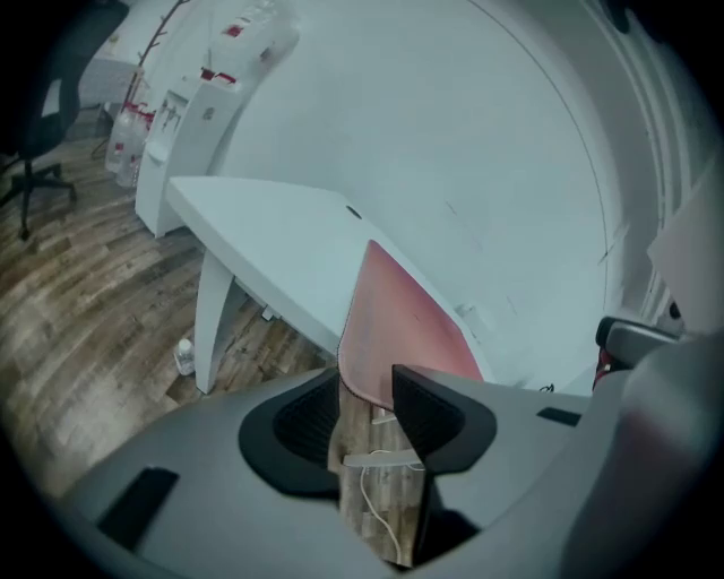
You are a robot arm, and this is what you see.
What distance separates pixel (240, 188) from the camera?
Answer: That's 16 centimetres.
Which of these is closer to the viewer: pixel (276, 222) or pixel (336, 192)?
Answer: Pixel (276, 222) is closer.
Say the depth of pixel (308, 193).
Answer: Depth: 33 centimetres.
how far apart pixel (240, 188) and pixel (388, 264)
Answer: About 29 centimetres apart.
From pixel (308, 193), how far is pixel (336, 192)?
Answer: It's about 28 centimetres.
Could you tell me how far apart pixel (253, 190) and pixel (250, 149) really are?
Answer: Straight line: 79 centimetres.
